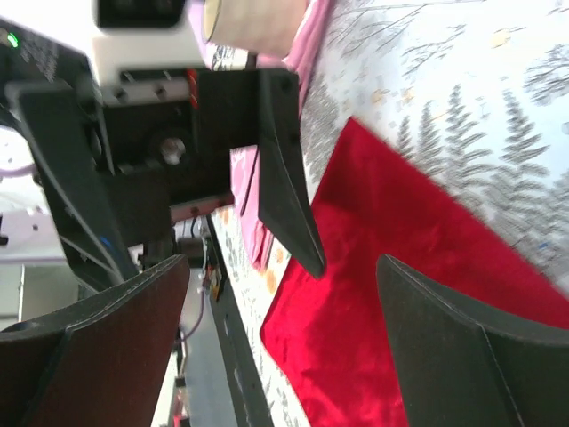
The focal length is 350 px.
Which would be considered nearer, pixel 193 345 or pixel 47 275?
pixel 193 345

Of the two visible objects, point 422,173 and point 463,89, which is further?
point 422,173

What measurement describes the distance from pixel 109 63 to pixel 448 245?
0.20m

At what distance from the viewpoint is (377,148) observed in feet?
0.78

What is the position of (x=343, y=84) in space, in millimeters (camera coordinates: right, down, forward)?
(47, -107, 279)

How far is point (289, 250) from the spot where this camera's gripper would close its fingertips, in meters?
0.06

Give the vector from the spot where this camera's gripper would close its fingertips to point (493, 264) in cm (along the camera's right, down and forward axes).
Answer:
(9.6, 0.2, 0.8)

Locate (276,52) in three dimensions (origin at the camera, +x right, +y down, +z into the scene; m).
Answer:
(-0.009, -0.170, 0.360)

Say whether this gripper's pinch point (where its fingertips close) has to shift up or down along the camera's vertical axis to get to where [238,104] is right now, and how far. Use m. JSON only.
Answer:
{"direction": "up", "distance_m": 0.085}

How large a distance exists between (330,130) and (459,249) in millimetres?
158

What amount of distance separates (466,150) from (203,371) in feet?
2.27

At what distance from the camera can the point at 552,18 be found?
14.2 cm

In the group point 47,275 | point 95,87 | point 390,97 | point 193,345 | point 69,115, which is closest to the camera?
point 69,115

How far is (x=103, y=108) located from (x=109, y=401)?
0.14m

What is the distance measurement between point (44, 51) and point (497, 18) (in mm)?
251

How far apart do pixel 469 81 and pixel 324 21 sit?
173mm

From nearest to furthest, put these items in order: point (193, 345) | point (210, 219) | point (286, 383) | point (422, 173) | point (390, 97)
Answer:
point (422, 173) → point (390, 97) → point (286, 383) → point (210, 219) → point (193, 345)

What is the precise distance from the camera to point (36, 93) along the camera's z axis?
0.472 feet

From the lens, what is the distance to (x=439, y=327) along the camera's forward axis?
8.9cm

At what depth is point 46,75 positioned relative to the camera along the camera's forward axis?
0.21 metres

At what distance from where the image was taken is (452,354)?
8.2cm

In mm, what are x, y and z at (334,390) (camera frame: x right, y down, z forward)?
(39, 136, 273)

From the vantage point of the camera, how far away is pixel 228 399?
53.9 centimetres

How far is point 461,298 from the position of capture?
9.5 centimetres

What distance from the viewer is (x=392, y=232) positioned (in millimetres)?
220

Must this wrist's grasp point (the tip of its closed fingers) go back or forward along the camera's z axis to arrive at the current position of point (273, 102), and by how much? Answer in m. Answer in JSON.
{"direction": "forward", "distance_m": 0.048}

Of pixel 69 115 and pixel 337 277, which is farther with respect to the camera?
pixel 337 277
